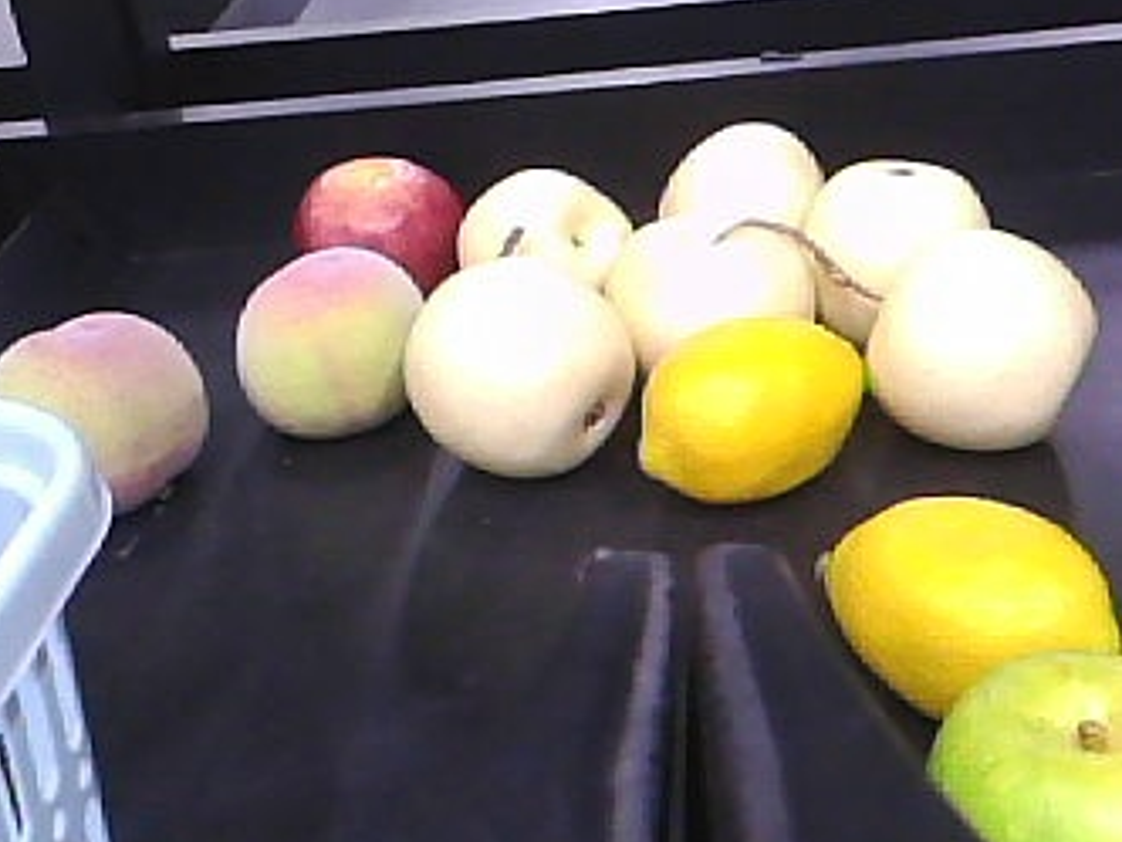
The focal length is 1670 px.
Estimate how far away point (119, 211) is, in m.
0.864
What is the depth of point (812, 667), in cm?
9.8
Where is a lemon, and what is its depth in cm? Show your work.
Location: (751, 404)
Edge pixels: (643, 409), (856, 409)
Size in the image = 856 - 643 = 213 px
Real size ≈ 7.8 cm
Distance from the camera = focal length · real size / size in the image = 1670 · 7.8 / 213 = 61.2 cm
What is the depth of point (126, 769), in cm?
52.0
